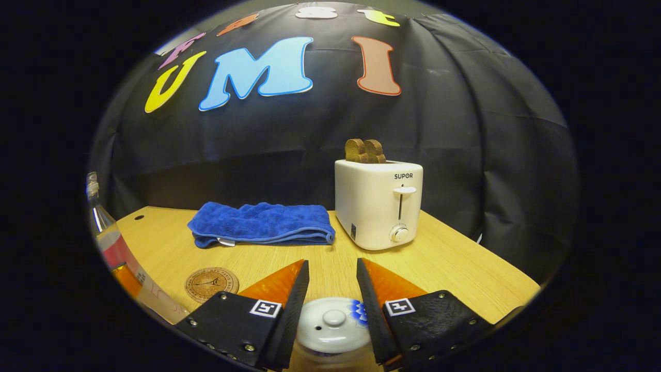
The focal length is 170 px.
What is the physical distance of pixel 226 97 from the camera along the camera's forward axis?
318 mm

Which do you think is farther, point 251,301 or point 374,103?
point 374,103

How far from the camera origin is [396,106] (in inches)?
16.11

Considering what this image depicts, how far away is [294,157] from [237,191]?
7.38 inches

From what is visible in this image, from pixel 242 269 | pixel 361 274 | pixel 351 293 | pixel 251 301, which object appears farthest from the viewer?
pixel 242 269

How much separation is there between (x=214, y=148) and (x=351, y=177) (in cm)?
37.5

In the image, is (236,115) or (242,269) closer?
(242,269)

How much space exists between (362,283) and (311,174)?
0.337 meters

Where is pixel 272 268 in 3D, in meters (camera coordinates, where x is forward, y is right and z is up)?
(0.206, -0.085, -0.131)

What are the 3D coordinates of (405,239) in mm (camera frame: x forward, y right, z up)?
(250, 127, -95)

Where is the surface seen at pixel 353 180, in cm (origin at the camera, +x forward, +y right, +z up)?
(26.2, 3.6, 1.8)

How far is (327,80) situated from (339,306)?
505mm

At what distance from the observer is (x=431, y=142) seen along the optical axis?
0.432 metres

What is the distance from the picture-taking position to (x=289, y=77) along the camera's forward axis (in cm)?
33.4

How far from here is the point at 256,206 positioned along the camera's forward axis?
0.349 m

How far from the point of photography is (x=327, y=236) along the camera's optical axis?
252 millimetres

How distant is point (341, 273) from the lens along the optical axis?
0.667ft

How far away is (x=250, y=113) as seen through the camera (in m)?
0.345

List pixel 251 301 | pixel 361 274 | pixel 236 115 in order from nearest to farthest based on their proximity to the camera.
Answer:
pixel 251 301
pixel 361 274
pixel 236 115

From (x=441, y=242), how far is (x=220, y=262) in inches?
15.53

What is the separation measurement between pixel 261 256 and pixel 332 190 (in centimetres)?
25.7

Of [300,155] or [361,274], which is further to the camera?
[300,155]

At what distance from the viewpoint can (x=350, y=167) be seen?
27.1 centimetres
